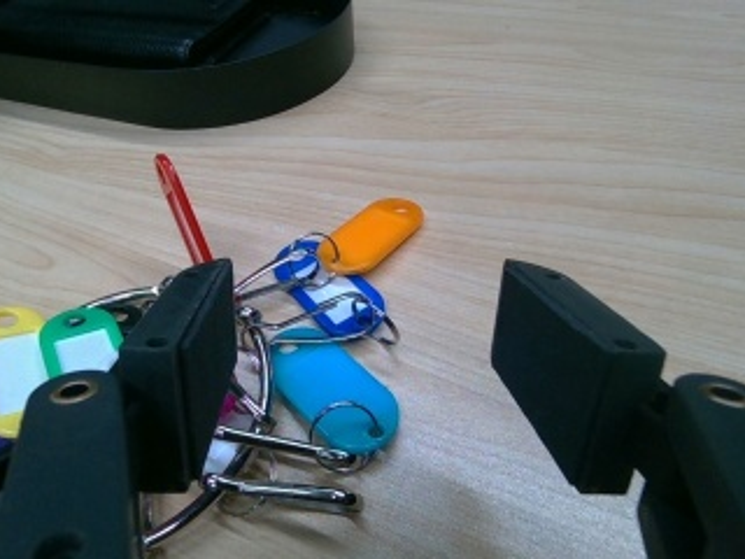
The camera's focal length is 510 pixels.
> Quick check: width of the blue tag near (331, 390) in cm? Answer in a sentence.
My estimate is 2.2 cm.
> Which of these two is further from the camera: the orange tag near (369, 238), the yellow tag near (8, 371)? Answer in a sentence.
The orange tag is further away.
